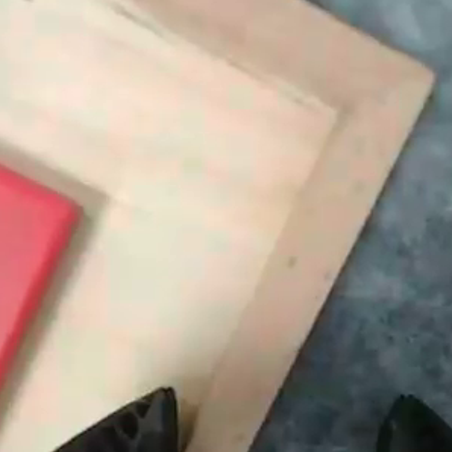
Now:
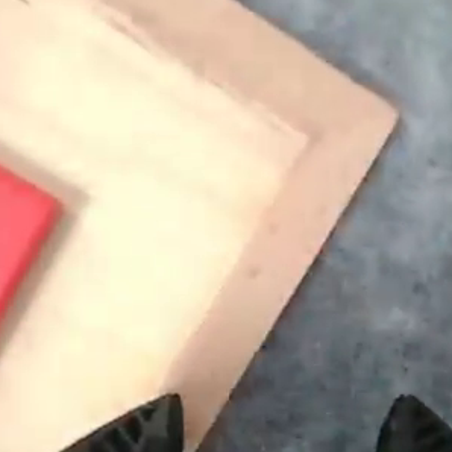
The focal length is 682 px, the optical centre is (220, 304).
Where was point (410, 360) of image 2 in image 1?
[396, 329]
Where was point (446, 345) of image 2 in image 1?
[434, 312]
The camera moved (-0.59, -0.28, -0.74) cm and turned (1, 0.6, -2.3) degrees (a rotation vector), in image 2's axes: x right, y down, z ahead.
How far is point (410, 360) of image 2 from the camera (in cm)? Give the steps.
Match in image 1: (396, 329)
Lens distortion: small
Corrected for the turn = (396, 329) rotated by (-1, -0.6, 2.3) degrees = (387, 348)
Parallax in x = 387 − 410 = -23 px
Pixels from centre = 387 − 220 = 167 px
Depth = (focal length × move right − pixels from centre × move ahead) / parallax = (682 × (-0.59) − 167 × (-0.74)) / (-23) = (-402.38 − (-123.58)) / (-23) = -278.8 / (-23) = 12.1 cm
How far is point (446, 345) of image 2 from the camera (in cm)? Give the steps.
Match in image 1: (434, 312)
Lens distortion: small
Corrected for the turn = (434, 312) rotated by (-1, -0.6, 2.3) degrees = (426, 332)
Parallax in x = 426 − 446 = -20 px
Pixels from centre = 426 − 220 = 206 px
Depth = (focal length × move right − pixels from centre × move ahead) / parallax = (682 × (-0.59) − 206 × (-0.74)) / (-20) = (-402.38 − (-152.44)) / (-20) = -249.94 / (-20) = 12.5 cm
